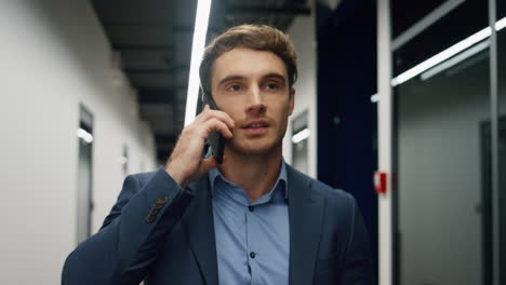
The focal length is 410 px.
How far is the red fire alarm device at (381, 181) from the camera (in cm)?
287.1
